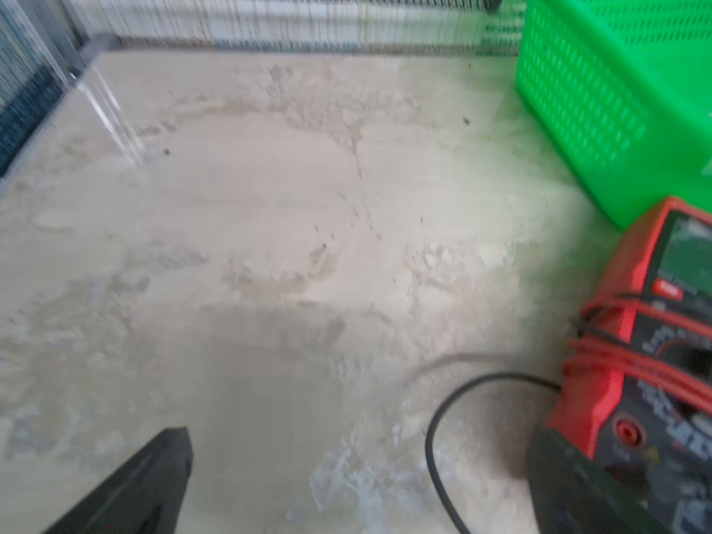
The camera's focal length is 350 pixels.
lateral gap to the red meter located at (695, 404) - 12 centimeters right
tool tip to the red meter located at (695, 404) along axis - 3 centimeters
